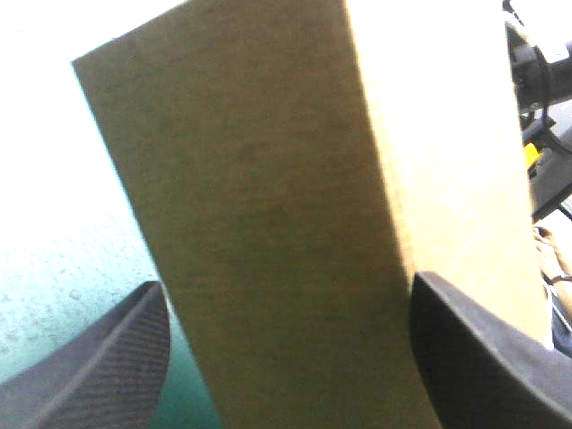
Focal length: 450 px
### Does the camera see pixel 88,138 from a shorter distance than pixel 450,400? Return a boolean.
False

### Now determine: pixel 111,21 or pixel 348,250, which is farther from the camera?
Pixel 111,21

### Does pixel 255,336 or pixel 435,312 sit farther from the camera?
Pixel 255,336

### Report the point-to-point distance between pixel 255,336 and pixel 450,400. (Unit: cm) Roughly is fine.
7 centimetres

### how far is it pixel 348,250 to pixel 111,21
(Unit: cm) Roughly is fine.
72 centimetres

